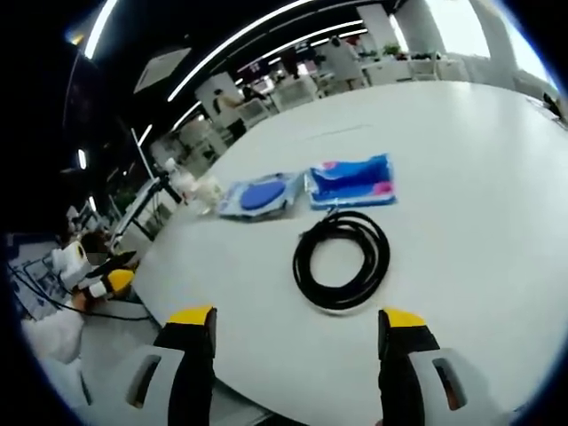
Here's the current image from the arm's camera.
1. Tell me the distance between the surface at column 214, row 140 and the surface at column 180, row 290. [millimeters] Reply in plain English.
The distance from the surface at column 214, row 140 to the surface at column 180, row 290 is 4120 millimetres.
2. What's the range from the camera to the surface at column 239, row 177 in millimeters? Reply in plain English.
The camera sees the surface at column 239, row 177 at a depth of 533 millimetres.
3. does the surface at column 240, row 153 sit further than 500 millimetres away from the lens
Yes.
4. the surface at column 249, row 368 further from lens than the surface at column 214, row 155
No.
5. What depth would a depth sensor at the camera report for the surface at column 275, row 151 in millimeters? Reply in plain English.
The surface at column 275, row 151 is at a depth of 547 millimetres.
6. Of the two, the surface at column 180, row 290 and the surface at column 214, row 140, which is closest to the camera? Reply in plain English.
The surface at column 180, row 290 and the surface at column 214, row 140 differ in depth, and the closer of them is the surface at column 180, row 290.
